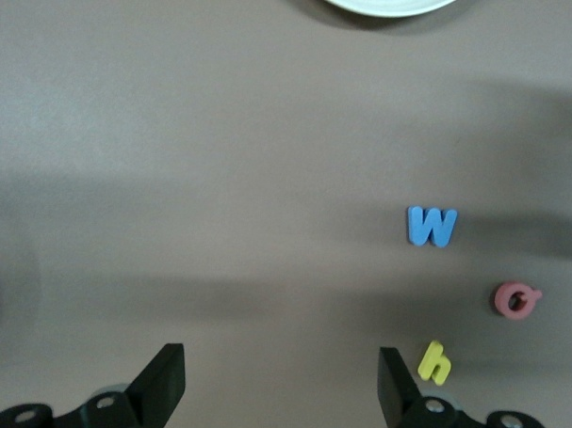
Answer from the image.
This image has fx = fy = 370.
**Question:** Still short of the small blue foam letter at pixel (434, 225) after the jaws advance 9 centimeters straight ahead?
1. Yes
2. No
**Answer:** 1.

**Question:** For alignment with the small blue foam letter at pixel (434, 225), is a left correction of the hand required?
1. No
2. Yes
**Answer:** 1.

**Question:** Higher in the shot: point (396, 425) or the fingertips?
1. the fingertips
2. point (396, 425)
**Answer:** 1.

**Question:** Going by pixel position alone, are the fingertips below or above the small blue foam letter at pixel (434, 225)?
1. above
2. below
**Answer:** 2.

